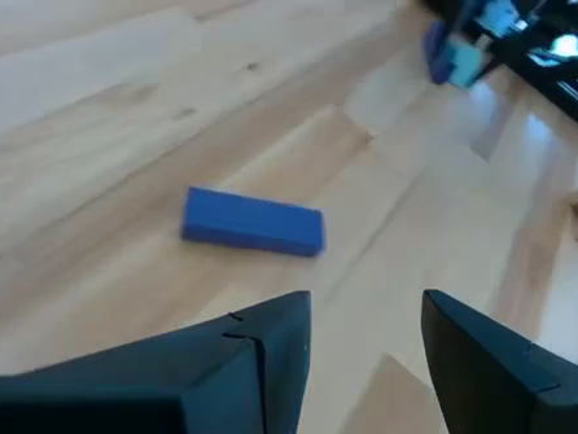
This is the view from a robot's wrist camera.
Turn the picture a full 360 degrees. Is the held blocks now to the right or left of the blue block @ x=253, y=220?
Right
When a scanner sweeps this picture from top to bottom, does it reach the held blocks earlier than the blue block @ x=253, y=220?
Yes
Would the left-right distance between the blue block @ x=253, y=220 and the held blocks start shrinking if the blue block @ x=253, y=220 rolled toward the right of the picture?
Yes
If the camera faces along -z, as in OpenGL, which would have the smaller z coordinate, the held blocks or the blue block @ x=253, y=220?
The held blocks
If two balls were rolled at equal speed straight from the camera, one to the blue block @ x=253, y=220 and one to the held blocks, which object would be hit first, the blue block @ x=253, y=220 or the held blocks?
The blue block
